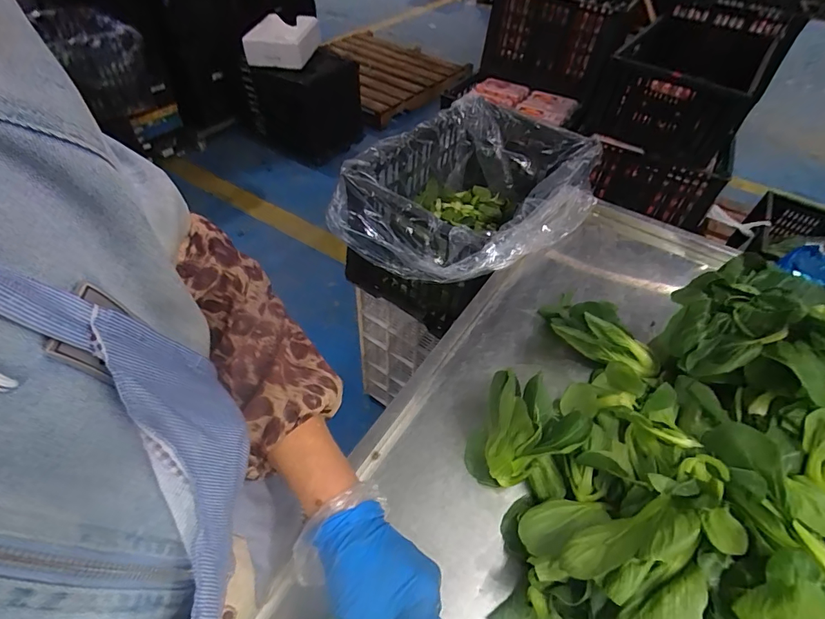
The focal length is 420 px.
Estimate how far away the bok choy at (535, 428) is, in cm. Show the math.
Edge pixels: (547, 392), (472, 475)
Physical size ≈ 12.1 cm
Size in pixels = sqrt((547 - 472)^2 + (475 - 392)^2) = 112 px
Distance = focal length * physical size / size in pixels = 420 * 12.1 / 112 = 45.4 cm
